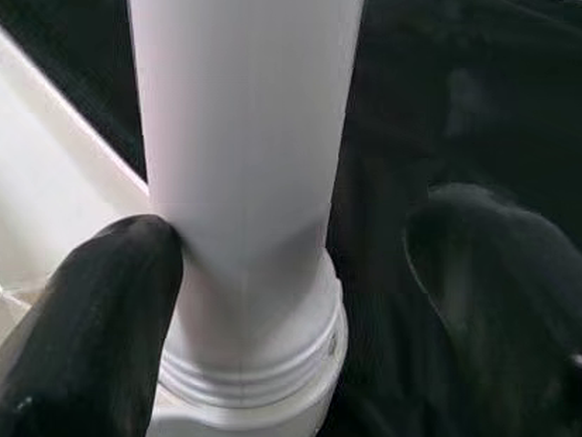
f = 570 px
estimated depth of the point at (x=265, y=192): 8.9 cm
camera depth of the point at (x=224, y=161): 8.4 cm
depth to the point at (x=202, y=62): 7.4 cm
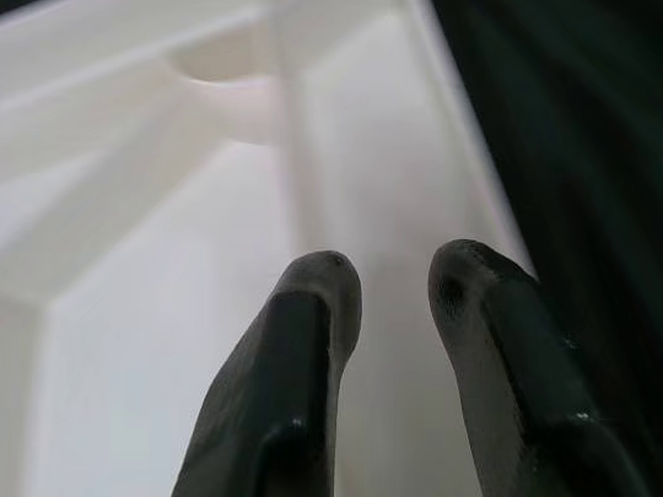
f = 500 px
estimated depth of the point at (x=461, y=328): 8.4 cm
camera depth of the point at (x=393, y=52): 17.2 cm
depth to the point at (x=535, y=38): 16.8 cm
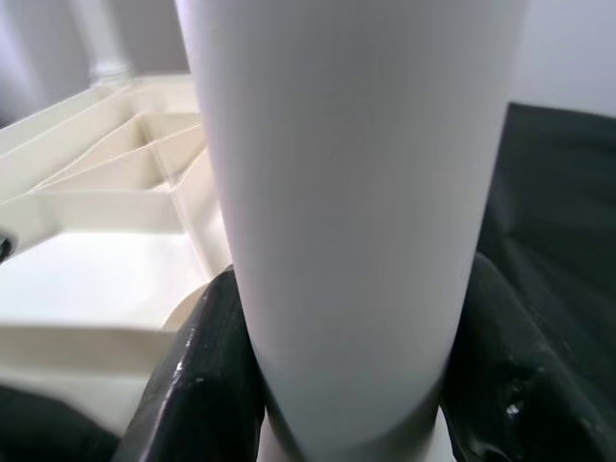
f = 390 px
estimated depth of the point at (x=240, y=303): 6.5 cm
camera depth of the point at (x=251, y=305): 5.7 cm
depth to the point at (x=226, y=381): 5.5 cm
